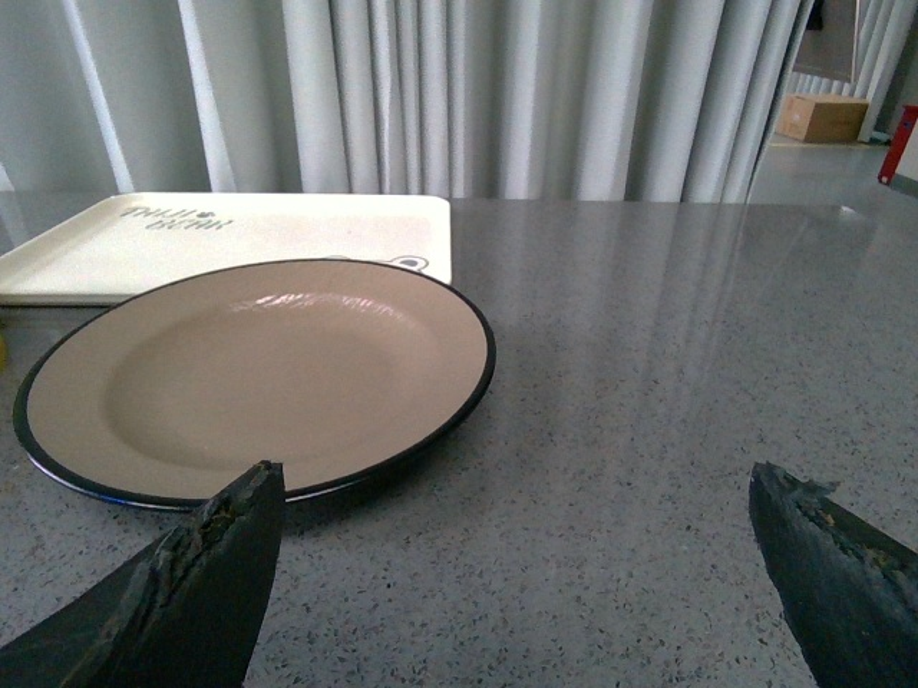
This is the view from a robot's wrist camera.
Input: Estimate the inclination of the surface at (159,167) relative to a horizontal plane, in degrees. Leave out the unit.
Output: 89
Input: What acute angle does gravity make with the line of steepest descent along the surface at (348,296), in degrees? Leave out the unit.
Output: 47
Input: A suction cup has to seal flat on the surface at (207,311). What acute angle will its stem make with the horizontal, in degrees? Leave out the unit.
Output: 52
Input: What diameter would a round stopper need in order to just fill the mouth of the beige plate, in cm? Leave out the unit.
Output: 20.5
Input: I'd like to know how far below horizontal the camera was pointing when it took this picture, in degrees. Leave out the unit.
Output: 30
